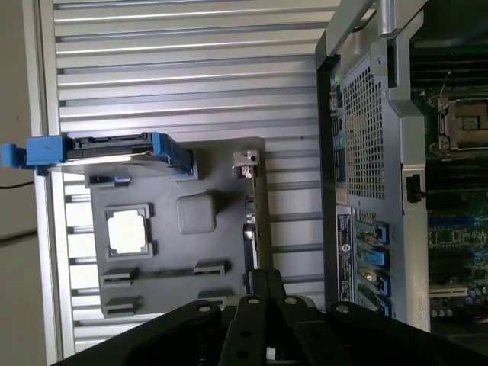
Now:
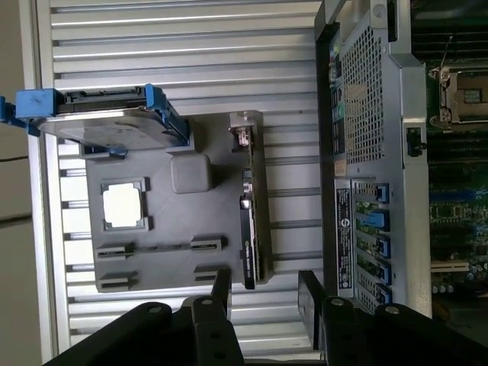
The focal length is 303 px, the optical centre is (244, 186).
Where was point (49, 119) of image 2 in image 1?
[58, 164]
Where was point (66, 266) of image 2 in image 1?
[72, 290]
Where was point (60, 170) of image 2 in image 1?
[65, 196]
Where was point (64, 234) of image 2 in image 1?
[69, 259]
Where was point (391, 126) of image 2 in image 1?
[391, 168]
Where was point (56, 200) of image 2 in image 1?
[62, 226]
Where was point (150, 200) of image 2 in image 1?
[154, 226]
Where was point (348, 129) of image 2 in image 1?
[349, 159]
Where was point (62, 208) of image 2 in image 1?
[68, 233]
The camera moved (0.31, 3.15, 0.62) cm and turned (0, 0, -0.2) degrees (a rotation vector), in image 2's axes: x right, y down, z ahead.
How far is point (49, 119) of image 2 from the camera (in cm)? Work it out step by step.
Same point in image 1: (58, 164)
Lens distortion: small
Without the rotation = (58, 164) rotated by (0, 0, 0.2) degrees = (58, 163)
Shift in y = 163 - 119 = 44 px
Pixels from centre = 163 - 186 = -23 px
Depth = (focal length * move down - pixels from centre * move ahead) / shift = (303 * 3.15 - (-23) * 0.62) / 44 = (954.45 - (-14.26)) / 44 = 968.71 / 44 = 22.0 cm
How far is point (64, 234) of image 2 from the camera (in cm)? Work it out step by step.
Same point in image 1: (69, 259)
Lens distortion: small
Without the rotation = (69, 259) rotated by (0, 0, 0.2) degrees = (69, 258)
Shift in y = 258 - 234 = 24 px
Pixels from centre = 258 - 186 = 72 px
Depth = (focal length * move down - pixels from centre * move ahead) / shift = (303 * 3.15 - 72 * 0.62) / 24 = (954.45 - 44.64) / 24 = 909.81 / 24 = 37.9 cm
